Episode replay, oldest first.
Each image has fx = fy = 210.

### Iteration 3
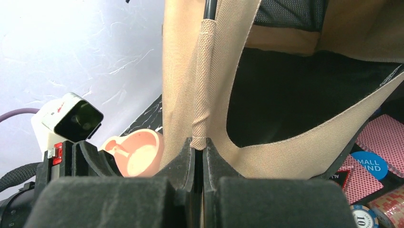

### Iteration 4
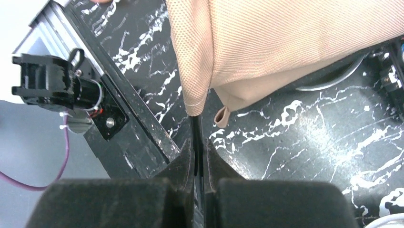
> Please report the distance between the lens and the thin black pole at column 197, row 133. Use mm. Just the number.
120
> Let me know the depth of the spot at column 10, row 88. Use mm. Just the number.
291
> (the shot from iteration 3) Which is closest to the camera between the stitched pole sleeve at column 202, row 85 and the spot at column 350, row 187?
stitched pole sleeve at column 202, row 85
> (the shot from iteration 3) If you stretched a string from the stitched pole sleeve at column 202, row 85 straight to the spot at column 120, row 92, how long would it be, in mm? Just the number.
597
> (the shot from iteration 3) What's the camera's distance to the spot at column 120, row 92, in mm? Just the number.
643
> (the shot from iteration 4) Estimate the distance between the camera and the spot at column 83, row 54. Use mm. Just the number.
466
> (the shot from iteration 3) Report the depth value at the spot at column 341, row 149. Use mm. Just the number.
166
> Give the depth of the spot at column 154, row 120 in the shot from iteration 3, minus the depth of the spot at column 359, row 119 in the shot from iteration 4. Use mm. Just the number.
332
